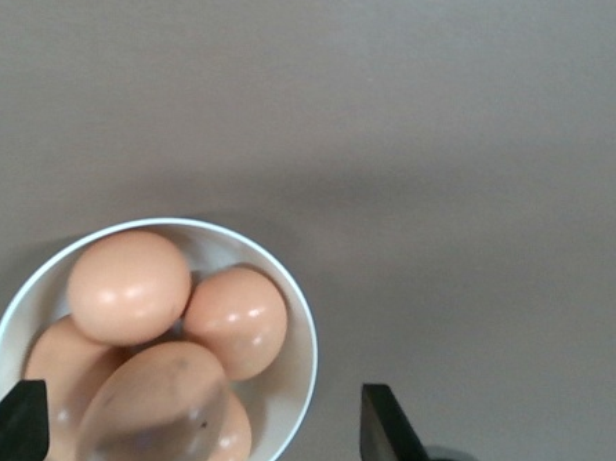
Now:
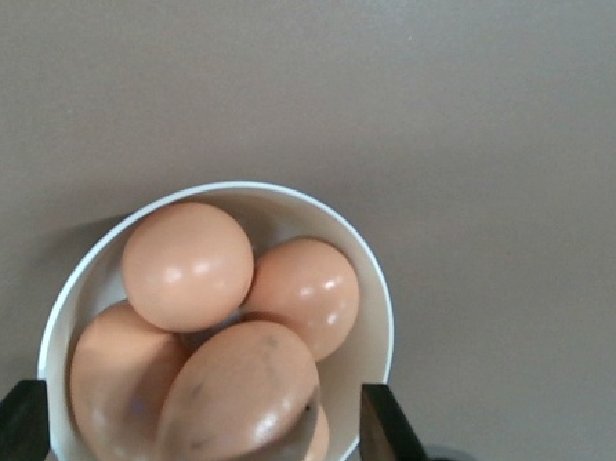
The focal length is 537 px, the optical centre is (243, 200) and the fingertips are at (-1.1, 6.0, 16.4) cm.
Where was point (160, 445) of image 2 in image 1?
[79, 443]
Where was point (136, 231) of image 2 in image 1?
[84, 253]
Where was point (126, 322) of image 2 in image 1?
[72, 331]
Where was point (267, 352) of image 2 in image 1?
[175, 373]
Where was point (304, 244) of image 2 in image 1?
[238, 274]
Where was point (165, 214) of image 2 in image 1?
[109, 241]
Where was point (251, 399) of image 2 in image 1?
[152, 413]
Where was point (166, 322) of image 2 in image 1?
[100, 336]
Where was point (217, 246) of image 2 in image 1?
[150, 273]
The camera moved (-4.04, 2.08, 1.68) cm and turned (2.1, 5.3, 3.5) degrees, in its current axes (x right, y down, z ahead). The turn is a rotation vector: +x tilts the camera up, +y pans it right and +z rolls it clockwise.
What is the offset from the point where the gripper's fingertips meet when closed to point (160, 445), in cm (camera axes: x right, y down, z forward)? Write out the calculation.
Same point in image 1: (79, 443)
Lens distortion: small
With the camera's turn undone = (79, 443) rotated by (-2.1, -5.3, -3.5) degrees = (36, 487)
Shift in x = 36 - 160 = -124 px
Pixels from centre = 36 - 243 = -207 px
Depth = (focal length * move right - pixels from centre * move ahead) / shift = (537 * (-4.04) - (-207) * 1.68) / (-124) = (-2169.48 - (-347.76)) / (-124) = -1821.72 / (-124) = 14.7 cm
Right of the camera = (x - centre x) * depth / focal length = (160 - 243) * 14.7 / 537 = -2.3 cm
Down from the camera = (y - centre y) * depth / focal length = (445 - 200) * 14.7 / 537 = 6.7 cm
From the fingertips = (right, down, depth) - fingertips = (-2.3, 6.7, 14.7) - (-1.1, 6.0, 16.4) = (-1.2, 0.7, -1.7) cm
Between the fingers? yes
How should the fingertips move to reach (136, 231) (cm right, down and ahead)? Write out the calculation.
Same point in image 1: (84, 253)
Lens distortion: small
With the camera's turn undone = (84, 253) rotated by (-2.1, -5.3, -3.5) degrees = (32, 287)
Shift in x = 32 - 136 = -104 px
Pixels from centre = 32 - 243 = -211 px
Depth = (focal length * move right - pixels from centre * move ahead) / shift = (537 * (-4.04) - (-211) * 1.68) / (-104) = (-2169.48 - (-354.48)) / (-104) = -1815 / (-104) = 17.5 cm
Right of the camera = (x - centre x) * depth / focal length = (136 - 243) * 17.5 / 537 = -3.5 cm
Down from the camera = (y - centre y) * depth / focal length = (231 - 200) * 17.5 / 537 = 1.0 cm
From the fingertips = (right, down, depth) - fingertips = (-3.5, 1.0, 17.5) - (-1.1, 6.0, 16.4) = (-2.4, -5.0, 1.1) cm
Between the fingers? no
